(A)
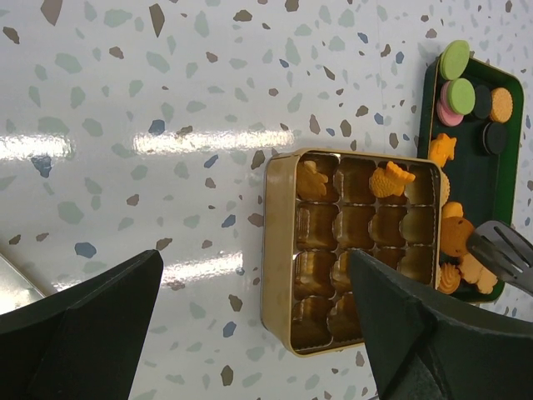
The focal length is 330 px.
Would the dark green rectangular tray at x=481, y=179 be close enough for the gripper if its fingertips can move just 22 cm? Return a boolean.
False

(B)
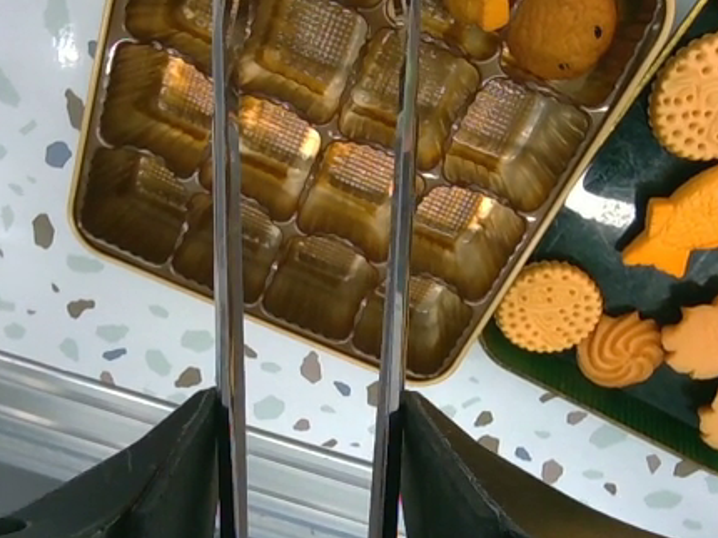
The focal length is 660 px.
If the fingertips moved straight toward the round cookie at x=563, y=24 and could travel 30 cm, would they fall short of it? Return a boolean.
False

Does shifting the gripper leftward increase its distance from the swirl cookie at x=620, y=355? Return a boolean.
True

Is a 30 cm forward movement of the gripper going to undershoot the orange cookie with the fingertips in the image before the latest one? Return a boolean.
False

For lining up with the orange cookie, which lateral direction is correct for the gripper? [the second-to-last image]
Right.

